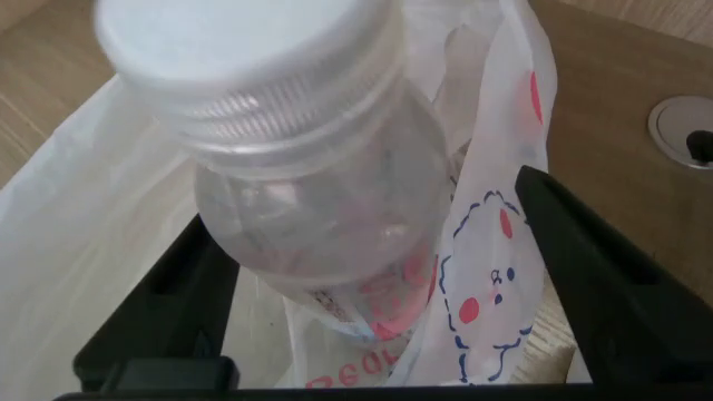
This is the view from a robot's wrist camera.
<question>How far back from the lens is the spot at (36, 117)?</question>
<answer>32.7 cm</answer>
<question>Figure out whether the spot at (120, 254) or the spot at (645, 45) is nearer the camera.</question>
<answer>The spot at (120, 254)</answer>
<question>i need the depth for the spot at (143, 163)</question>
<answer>17.9 cm</answer>
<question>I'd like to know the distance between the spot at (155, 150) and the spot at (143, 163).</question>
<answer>0.8 cm</answer>
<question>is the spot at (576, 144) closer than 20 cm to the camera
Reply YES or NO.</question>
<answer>NO</answer>
